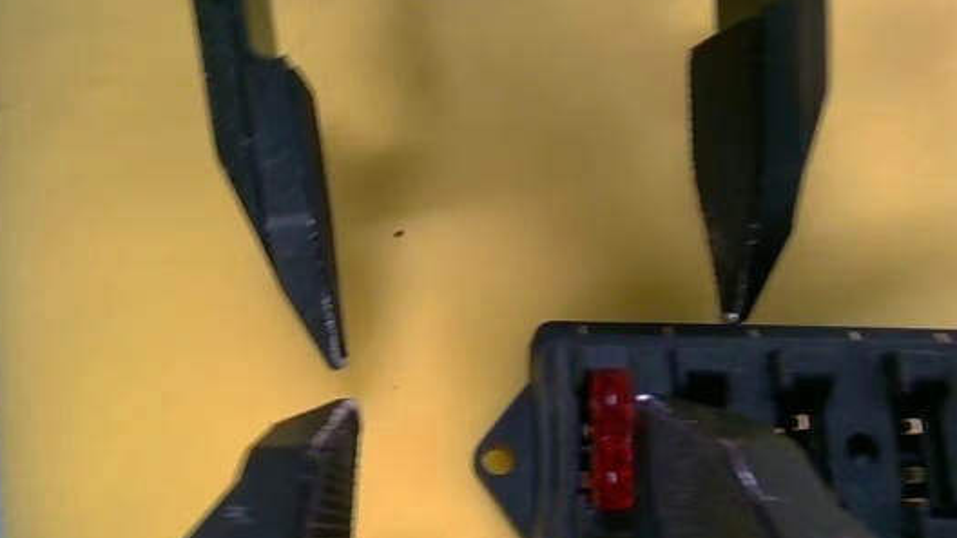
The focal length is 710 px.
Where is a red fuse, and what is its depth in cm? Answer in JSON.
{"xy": [611, 388], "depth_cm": 11.0}
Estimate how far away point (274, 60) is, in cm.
11.5
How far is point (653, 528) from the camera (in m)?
0.105
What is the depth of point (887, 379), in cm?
10.8
